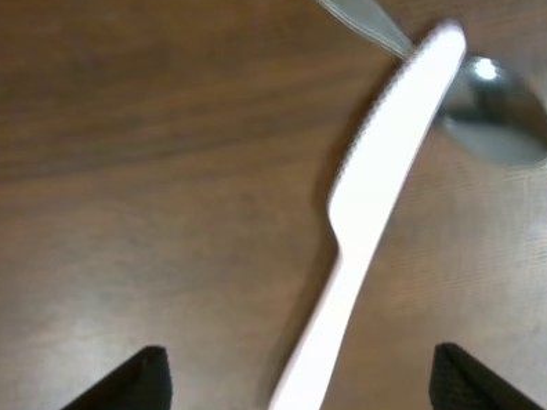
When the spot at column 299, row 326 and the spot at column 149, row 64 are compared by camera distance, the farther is the spot at column 299, row 326.
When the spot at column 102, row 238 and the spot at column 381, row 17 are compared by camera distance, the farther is the spot at column 102, row 238.
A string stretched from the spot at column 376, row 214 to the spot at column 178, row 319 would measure 3 inches.
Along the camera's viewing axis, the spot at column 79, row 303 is 7 inches out.
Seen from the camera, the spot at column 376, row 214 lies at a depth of 6 inches.
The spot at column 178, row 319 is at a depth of 7 inches.
